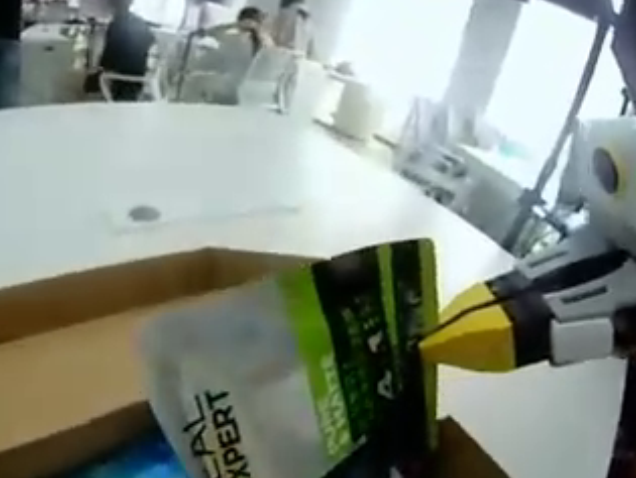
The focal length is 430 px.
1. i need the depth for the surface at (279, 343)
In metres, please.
It's about 0.138 m away.
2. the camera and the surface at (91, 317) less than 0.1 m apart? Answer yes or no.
No.
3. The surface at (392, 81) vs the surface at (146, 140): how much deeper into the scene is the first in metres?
About 4.412 m.
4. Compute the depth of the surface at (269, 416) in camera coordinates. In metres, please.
It's roughly 0.128 m from the lens.
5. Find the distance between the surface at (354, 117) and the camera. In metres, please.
The surface at (354, 117) sits about 4.969 m away.
